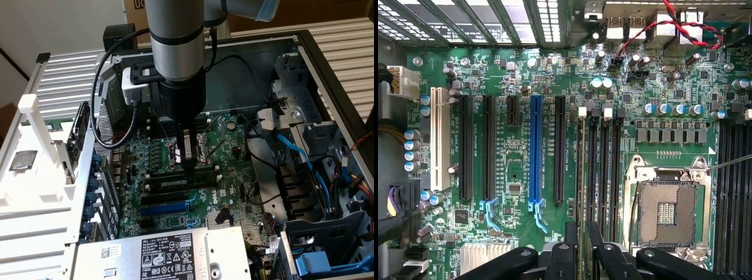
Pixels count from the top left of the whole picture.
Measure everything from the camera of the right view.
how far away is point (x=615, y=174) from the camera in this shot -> 20.3 centimeters.
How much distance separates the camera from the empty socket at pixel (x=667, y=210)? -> 20.4 centimeters.
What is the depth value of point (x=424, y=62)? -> 20.2 centimeters.
